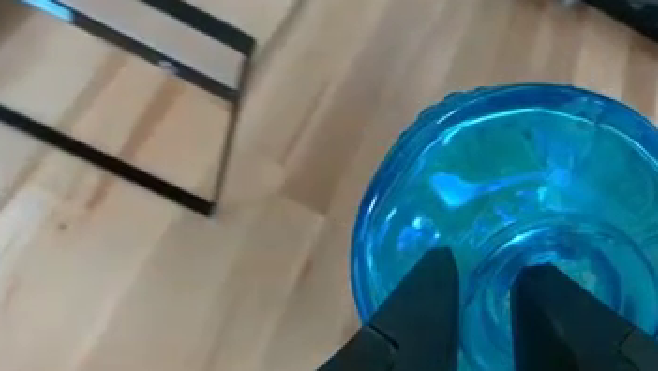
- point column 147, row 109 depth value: 45.9 centimetres
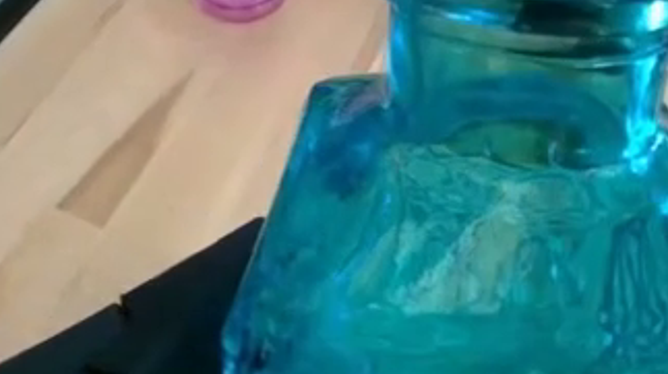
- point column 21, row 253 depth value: 40.2 centimetres
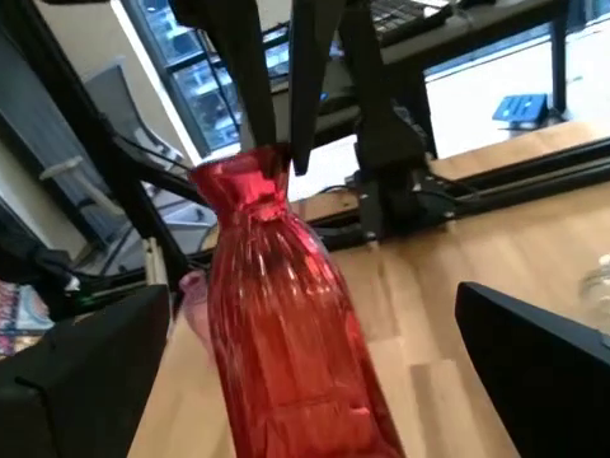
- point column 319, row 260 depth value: 12.9 centimetres
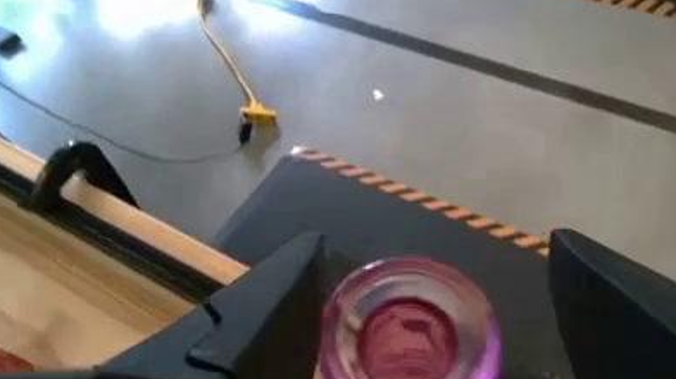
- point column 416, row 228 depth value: 145.4 centimetres
